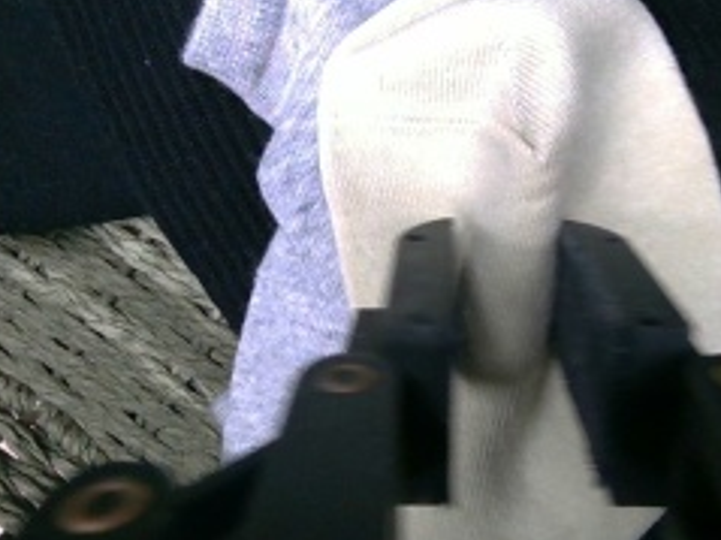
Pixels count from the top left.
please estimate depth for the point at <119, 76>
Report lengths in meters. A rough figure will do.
The camera is 0.14m from the point at <119, 76>.

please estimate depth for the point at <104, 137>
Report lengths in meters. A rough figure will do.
The camera is 0.14m from the point at <104, 137>.

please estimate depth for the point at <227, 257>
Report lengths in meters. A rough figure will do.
The camera is 0.14m from the point at <227, 257>.

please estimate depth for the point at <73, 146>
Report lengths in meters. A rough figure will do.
The camera is 0.15m from the point at <73, 146>.

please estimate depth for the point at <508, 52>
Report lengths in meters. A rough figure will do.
The camera is 0.09m from the point at <508, 52>.

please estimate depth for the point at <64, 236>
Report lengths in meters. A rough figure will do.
The camera is 0.17m from the point at <64, 236>.

